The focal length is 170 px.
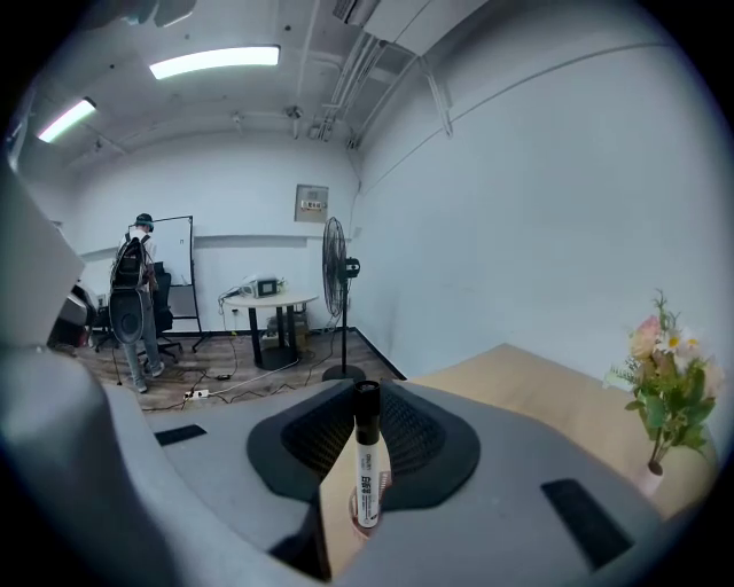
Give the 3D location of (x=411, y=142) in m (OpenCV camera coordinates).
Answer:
(0.395, -1.373, 1.254)

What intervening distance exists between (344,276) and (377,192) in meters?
1.26

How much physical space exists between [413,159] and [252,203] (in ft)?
6.93

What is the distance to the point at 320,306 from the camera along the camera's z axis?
262.2 cm

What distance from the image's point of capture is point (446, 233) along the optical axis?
104.9 centimetres

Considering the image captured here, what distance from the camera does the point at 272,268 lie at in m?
2.30

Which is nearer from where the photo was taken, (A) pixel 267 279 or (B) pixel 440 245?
(B) pixel 440 245

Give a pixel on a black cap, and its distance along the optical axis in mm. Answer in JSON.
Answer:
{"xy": [367, 415], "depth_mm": 97}

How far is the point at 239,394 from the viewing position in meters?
1.15

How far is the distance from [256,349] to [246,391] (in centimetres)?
52.1

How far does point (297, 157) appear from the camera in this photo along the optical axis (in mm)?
2075

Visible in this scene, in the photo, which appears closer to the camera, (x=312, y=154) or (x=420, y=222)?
(x=420, y=222)

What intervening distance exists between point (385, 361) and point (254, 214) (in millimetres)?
2566

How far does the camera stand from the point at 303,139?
80.27 inches

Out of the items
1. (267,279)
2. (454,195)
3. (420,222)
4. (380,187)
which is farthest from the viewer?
(380,187)

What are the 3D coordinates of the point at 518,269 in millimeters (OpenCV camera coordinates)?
(699, -109, 647)

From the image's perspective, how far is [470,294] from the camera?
0.91 meters

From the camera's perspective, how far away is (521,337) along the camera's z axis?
25.04 inches
